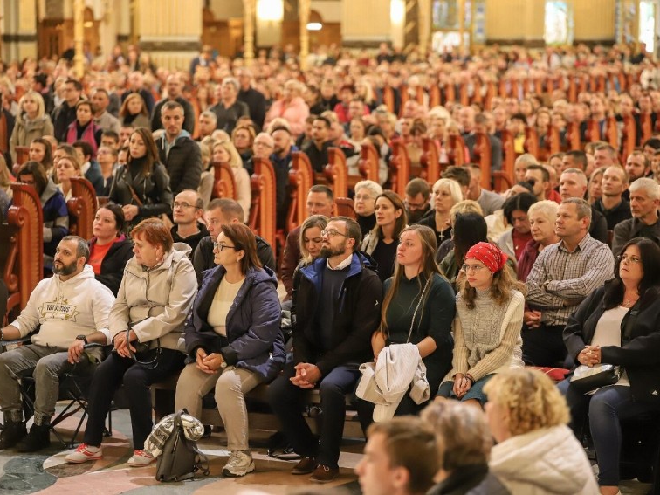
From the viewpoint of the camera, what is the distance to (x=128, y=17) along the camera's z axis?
104 ft

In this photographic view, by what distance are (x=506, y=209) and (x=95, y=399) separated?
2.87 m

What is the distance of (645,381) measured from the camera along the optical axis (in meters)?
5.56

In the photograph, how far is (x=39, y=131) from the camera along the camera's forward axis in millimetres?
12298

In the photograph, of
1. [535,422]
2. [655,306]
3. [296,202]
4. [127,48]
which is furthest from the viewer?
[127,48]

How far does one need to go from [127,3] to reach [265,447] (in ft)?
87.8

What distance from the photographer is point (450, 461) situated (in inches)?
145

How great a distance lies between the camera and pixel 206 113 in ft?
39.0

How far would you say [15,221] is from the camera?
8.19 meters

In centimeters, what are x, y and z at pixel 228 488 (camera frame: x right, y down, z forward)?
(-50, 118, 584)

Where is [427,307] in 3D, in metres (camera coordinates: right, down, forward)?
(0.49, 0.30, 6.00)

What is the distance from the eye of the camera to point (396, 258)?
6151 mm

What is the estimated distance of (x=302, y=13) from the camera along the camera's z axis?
26127 mm

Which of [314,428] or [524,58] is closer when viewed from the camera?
[314,428]

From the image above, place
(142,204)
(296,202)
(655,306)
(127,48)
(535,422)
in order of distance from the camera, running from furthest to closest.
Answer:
(127,48), (296,202), (142,204), (655,306), (535,422)

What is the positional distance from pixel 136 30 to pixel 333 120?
2079cm

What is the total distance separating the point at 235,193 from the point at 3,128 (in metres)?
5.38

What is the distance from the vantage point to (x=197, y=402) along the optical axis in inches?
244

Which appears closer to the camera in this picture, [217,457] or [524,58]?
[217,457]

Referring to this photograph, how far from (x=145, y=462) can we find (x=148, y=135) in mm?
3014

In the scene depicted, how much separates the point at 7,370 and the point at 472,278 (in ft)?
8.54

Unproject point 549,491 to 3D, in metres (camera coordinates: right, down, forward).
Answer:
(0.72, 0.80, 3.92)

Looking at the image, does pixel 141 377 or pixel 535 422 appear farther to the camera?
pixel 141 377
